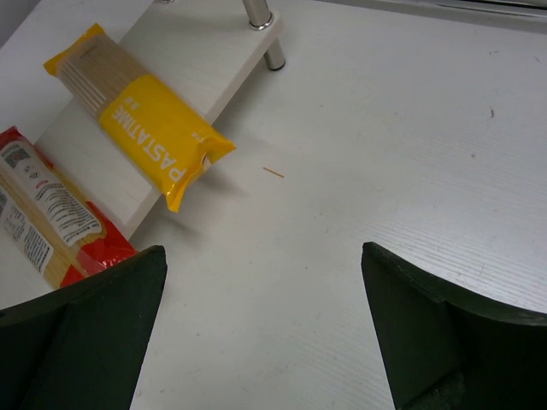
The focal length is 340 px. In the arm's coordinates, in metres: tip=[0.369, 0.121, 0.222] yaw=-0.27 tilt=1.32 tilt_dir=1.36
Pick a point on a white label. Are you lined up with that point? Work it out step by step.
White label: pixel (71, 219)
Spot straight below the gripper: (320, 312)
Error right in the image ~ -0.212 m
Error up in the image ~ 0.077 m
Image right, in the arm's axes = (cos(yaw), sin(yaw)) = (cos(-0.27), sin(-0.27)) = (0.964, -0.267)
Image up, in the arm's axes = (-sin(yaw), cos(yaw)) = (0.267, 0.964)
Move = error right * image right + error up * image up = -0.212 * (0.964, -0.267) + 0.077 * (0.267, 0.964) = (-0.184, 0.131) m
New position = tip + move = (0.369, 0.121) + (-0.184, 0.131) = (0.185, 0.252) m
Length of the move = sqrt((-0.184)**2 + 0.131**2) = 0.226 m
Lined up (within 0.02 m)? 0.226 >= 0.02, so no
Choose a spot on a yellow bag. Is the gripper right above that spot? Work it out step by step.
Yellow bag: pixel (166, 138)
Spot straight below the gripper: (320, 312)
Error right in the image ~ -0.121 m
Error up in the image ~ 0.148 m
Image right, in the arm's axes = (cos(yaw), sin(yaw)) = (cos(-0.27), sin(-0.27)) = (0.964, -0.267)
Image up, in the arm's axes = (-sin(yaw), cos(yaw)) = (0.267, 0.964)
Move = error right * image right + error up * image up = -0.121 * (0.964, -0.267) + 0.148 * (0.267, 0.964) = (-0.077, 0.175) m
New position = tip + move = (0.369, 0.121) + (-0.077, 0.175) = (0.292, 0.296) m
Length of the move = sqrt((-0.077)**2 + 0.175**2) = 0.191 m
Lined up (within 0.02 m)? 0.191 >= 0.02, so no
